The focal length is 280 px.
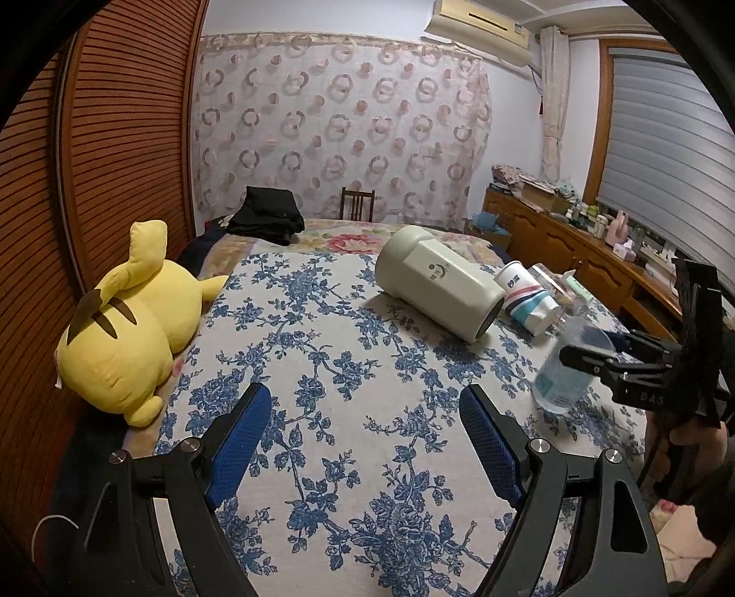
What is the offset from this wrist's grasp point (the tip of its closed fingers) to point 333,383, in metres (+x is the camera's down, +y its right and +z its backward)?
(0.029, -0.028, -0.116)

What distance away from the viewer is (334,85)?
59.70 inches

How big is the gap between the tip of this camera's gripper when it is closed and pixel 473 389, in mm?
51

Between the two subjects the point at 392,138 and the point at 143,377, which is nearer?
the point at 143,377

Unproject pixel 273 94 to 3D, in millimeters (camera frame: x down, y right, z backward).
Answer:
(-1551, -652, -1490)

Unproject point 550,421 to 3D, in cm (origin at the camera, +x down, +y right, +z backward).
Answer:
(10.6, 18.0, -21.5)

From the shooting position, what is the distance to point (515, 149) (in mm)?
1888

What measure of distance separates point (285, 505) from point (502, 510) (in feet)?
0.497

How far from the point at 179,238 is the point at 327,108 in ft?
4.578

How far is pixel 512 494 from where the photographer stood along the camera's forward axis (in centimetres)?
6.0

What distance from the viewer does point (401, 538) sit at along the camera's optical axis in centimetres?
13.4

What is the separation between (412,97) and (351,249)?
1.436 meters

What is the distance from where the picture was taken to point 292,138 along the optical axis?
1.722m

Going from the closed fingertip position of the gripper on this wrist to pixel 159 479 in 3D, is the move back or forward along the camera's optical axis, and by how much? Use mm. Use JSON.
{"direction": "back", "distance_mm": 76}

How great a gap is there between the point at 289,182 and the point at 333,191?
1.128ft

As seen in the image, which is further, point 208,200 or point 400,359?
point 208,200

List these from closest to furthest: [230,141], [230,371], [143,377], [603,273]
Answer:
[230,371] → [143,377] → [603,273] → [230,141]

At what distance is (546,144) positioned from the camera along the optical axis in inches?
62.29

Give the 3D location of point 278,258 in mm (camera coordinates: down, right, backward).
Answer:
(-89, -144, -449)

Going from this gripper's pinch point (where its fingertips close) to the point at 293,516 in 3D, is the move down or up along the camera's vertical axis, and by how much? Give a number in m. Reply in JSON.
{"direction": "down", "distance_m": 0.094}

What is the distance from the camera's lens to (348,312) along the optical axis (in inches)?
13.49

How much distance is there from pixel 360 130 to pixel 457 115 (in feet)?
2.552

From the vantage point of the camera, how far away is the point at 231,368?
0.809 feet

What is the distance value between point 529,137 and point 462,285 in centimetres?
253.8

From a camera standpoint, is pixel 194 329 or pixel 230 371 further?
pixel 194 329

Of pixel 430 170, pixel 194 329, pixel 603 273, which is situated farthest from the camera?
pixel 430 170

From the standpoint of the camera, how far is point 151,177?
27.52 inches
